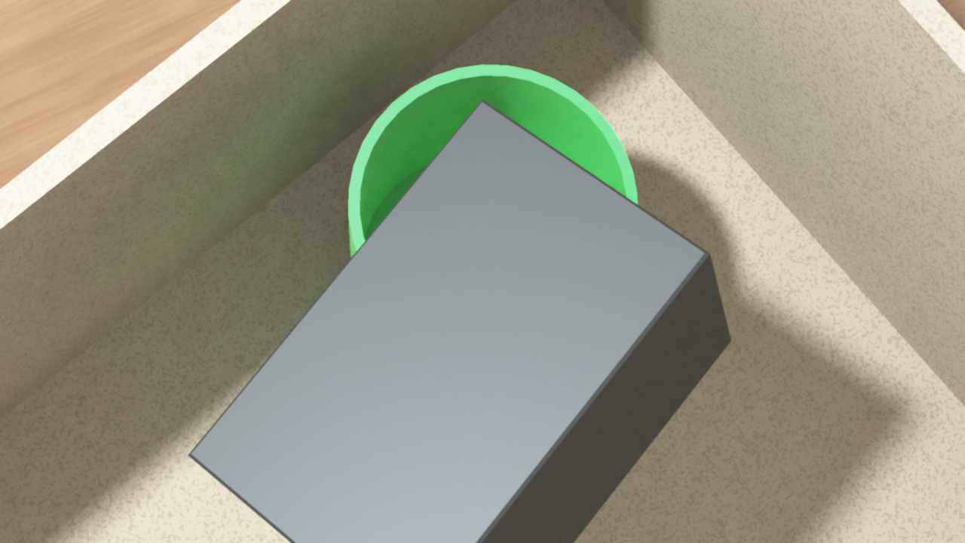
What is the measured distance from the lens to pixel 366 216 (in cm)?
53.9

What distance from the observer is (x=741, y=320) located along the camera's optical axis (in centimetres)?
56.9

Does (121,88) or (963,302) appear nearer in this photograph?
(963,302)

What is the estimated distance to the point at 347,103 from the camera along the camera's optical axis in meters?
0.530

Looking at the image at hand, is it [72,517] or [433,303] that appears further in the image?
[72,517]

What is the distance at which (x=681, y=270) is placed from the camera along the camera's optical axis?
1.250ft

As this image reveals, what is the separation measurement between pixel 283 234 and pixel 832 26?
0.657ft

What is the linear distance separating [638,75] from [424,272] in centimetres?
21.0

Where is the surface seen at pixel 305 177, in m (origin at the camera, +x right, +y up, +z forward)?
(-0.059, 0.031, 0.567)

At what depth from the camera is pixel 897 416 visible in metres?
0.566

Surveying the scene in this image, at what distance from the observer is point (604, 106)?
578 millimetres

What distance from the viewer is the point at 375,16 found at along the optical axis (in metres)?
0.470

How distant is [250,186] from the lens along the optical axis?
53.0 centimetres

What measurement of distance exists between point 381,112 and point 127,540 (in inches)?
6.39

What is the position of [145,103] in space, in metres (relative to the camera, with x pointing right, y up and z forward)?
(-0.078, 0.039, 0.397)

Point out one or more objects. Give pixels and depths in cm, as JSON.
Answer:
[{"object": "box", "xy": [476, 359], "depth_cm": 38.4}]

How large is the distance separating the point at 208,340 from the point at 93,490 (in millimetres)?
60

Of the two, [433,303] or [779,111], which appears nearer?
[433,303]
